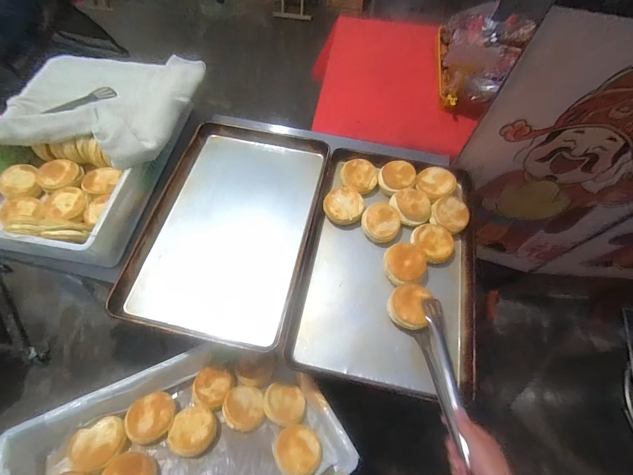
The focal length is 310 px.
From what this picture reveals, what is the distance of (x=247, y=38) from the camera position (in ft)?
7.047

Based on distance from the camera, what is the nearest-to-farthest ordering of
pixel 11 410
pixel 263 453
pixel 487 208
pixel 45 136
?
pixel 263 453, pixel 45 136, pixel 487 208, pixel 11 410

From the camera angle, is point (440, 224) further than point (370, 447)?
No

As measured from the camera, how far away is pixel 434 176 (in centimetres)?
85.4

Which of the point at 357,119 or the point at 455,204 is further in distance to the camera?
the point at 357,119

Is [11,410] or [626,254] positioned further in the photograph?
[11,410]

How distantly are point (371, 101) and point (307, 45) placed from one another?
4.582ft

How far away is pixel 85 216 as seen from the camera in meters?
0.782

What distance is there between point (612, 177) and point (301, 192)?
787 millimetres

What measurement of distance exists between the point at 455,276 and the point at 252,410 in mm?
597

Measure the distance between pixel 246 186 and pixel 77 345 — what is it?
3.956 ft

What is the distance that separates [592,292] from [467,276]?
102.5cm

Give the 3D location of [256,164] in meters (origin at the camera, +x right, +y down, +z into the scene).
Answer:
(-0.179, -0.218, 0.929)

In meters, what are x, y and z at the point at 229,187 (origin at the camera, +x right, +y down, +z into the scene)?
(-0.248, -0.141, 0.887)

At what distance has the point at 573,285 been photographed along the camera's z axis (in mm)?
1417

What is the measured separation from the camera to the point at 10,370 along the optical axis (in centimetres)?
130.7

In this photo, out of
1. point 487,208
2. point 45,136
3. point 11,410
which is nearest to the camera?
point 45,136

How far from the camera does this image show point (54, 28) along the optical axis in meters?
1.873

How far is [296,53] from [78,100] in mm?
1681

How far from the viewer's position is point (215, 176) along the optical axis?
0.888m

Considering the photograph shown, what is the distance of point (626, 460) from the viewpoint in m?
1.232

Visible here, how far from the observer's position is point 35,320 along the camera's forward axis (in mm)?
1455

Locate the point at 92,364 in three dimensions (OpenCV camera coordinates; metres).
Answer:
(-1.012, 0.573, 1.408)
